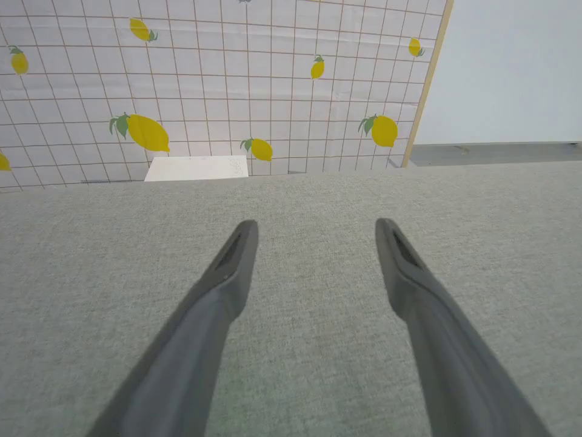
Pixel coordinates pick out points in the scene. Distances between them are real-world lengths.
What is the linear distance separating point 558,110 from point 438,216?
4.478 feet

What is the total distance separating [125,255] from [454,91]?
1122 mm

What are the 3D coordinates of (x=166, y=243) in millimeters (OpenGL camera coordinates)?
(-78, -15, -191)

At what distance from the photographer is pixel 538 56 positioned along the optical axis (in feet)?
3.08

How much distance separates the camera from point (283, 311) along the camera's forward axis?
0.491 feet

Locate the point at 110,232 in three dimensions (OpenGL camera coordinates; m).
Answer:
(-0.119, -0.009, -0.200)

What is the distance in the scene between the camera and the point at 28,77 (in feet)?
1.91

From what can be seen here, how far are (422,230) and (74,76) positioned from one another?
723mm

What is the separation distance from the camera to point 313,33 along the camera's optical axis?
2.050 ft

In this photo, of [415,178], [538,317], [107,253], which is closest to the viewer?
[538,317]

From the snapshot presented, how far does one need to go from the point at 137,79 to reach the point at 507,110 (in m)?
1.22

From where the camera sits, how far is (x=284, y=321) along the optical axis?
0.14 metres

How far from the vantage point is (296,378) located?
124 millimetres

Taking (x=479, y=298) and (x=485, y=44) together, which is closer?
(x=479, y=298)

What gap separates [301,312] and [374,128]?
0.73 m

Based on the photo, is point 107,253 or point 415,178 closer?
point 107,253

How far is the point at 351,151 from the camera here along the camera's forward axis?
0.82 metres

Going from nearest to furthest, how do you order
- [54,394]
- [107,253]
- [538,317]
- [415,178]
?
[54,394] → [538,317] → [107,253] → [415,178]

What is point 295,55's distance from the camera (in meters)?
0.65

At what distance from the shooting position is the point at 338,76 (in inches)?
27.09

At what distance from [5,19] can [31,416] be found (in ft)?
2.40

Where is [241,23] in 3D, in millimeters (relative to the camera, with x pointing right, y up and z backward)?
(-101, 398, -593)

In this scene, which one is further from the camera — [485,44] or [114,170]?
[485,44]
